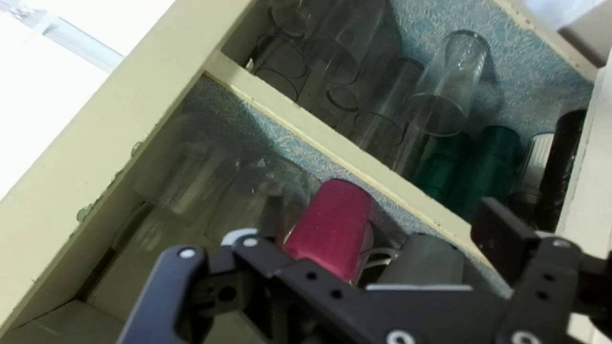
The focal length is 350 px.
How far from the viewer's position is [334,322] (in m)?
0.08

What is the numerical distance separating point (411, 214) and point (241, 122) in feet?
0.63

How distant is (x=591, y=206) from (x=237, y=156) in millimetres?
365

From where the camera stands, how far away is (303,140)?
321 millimetres

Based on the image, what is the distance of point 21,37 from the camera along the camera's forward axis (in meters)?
0.51

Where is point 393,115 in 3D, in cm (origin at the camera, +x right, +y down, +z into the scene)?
(13.4, -9.0, 55.0)

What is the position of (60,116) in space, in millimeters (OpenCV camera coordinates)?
(-370, -84, 525)

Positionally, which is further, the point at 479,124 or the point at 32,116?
the point at 479,124

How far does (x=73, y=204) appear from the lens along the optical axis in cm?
22.6

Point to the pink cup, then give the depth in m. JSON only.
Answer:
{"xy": [332, 227], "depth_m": 0.325}

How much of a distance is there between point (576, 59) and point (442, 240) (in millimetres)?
322

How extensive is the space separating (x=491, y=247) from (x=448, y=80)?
1.233ft

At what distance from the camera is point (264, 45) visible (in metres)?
0.52

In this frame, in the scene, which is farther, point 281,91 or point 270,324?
point 281,91

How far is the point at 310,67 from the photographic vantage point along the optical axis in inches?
19.97

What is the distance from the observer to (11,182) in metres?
0.50

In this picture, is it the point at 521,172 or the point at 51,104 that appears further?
the point at 521,172

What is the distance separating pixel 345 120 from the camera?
1.939ft
